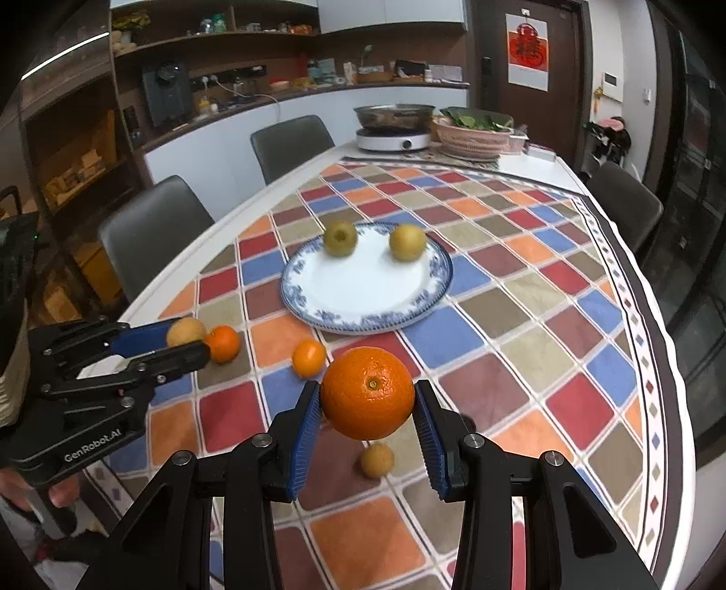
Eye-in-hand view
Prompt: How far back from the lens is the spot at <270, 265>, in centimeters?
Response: 39.9

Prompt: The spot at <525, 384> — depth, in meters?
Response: 0.233

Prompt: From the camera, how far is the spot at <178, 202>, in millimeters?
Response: 726

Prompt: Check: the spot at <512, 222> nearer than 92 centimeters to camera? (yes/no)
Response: Yes.

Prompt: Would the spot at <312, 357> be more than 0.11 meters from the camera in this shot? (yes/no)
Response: Yes.

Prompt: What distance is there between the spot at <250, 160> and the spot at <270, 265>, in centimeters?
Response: 104.5

